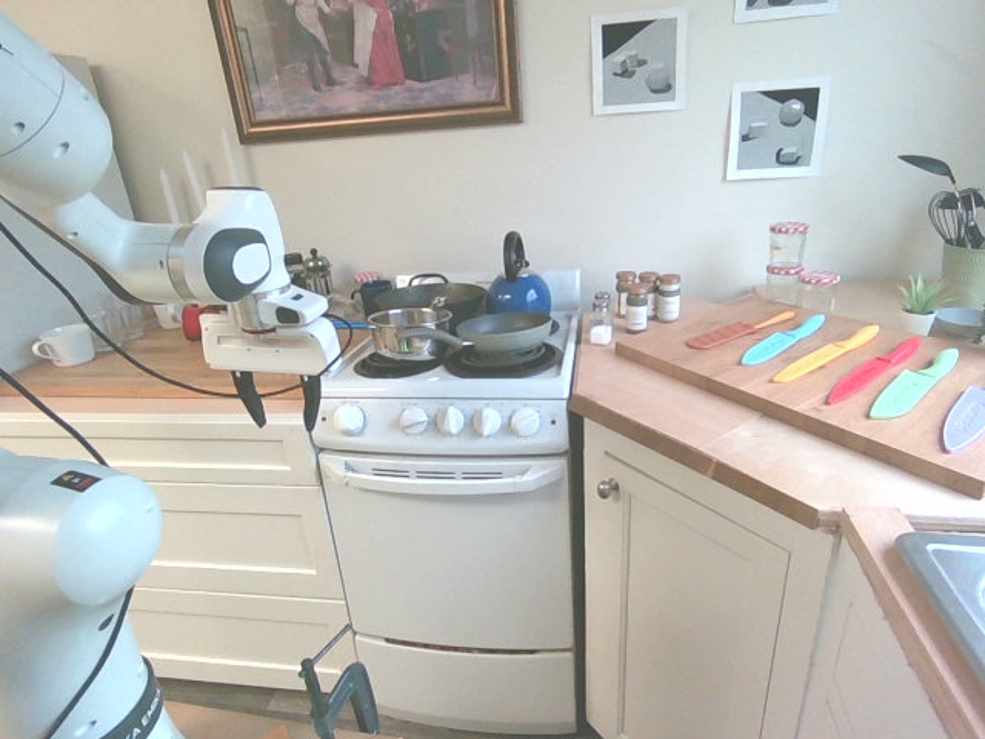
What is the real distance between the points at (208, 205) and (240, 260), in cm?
9.0
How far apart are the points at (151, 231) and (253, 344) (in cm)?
20.1
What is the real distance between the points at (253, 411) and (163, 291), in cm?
25.9
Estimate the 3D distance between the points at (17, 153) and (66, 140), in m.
0.04
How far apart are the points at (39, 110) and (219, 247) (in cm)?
23.7
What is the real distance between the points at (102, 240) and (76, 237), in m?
0.03
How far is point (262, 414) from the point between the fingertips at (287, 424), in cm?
4.1
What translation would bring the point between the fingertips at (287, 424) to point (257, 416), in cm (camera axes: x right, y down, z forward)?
-4.2, -1.2, -0.7
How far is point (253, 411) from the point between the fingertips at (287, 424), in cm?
5.2
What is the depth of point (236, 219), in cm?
72.1
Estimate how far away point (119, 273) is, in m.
0.69
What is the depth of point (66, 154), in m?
0.48
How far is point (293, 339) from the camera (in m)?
0.83
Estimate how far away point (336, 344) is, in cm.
84.4
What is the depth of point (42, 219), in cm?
57.8
